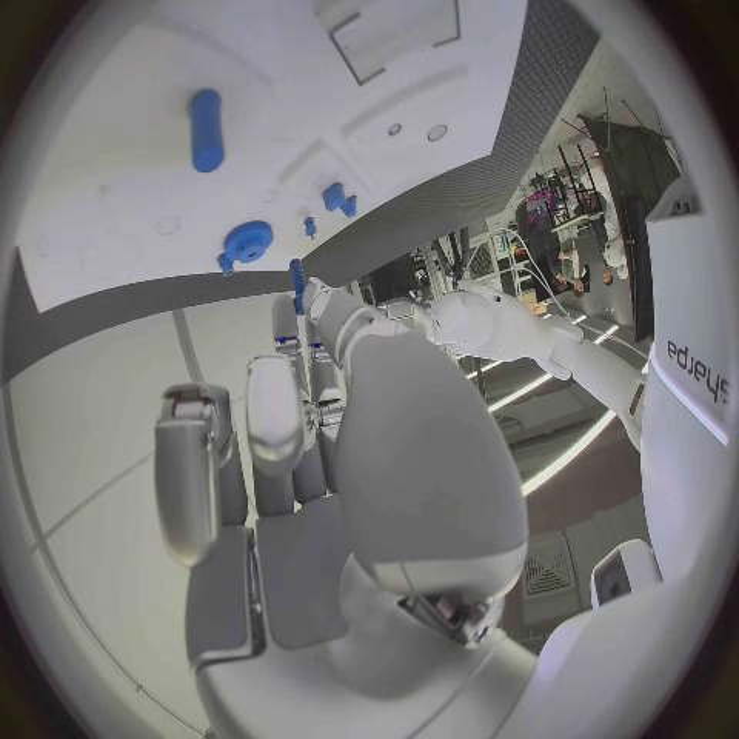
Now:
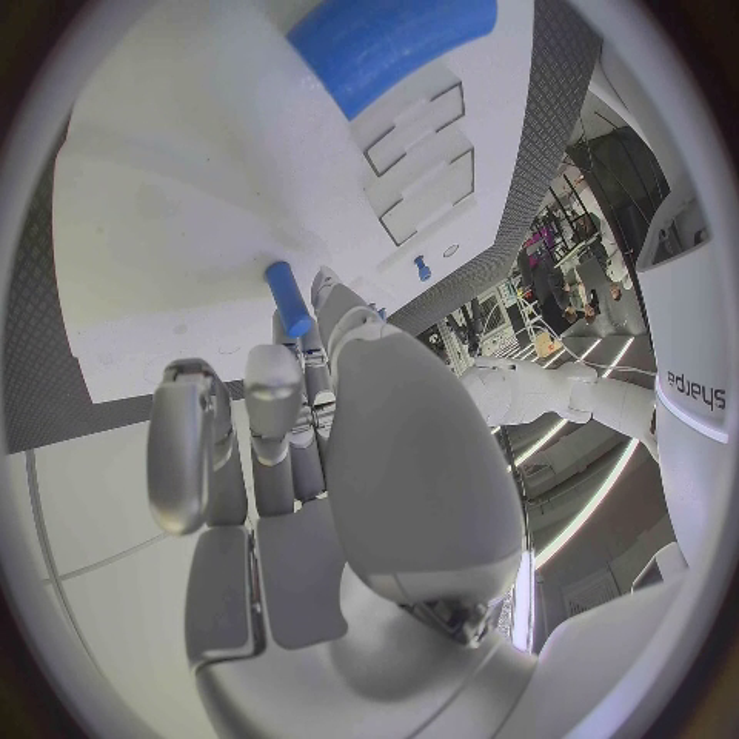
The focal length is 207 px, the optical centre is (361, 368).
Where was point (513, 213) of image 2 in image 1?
[516, 121]
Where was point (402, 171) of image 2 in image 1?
out of view
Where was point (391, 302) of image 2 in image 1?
[364, 192]
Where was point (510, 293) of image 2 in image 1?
[503, 246]
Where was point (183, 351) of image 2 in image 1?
[116, 229]
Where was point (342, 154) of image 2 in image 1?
out of view
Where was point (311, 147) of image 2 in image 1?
out of view
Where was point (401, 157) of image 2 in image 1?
out of view
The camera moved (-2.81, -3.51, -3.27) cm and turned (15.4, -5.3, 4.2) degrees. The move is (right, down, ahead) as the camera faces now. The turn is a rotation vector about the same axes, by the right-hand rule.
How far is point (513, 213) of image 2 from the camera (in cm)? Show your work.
Match in image 1: (516, 121)
Lens distortion: too large to triangulate
Depth ≈ 21.0 cm
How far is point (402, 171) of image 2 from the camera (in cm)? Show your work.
Match in image 1: out of view, so can't triangulate
Depth ≈ 9.1 cm
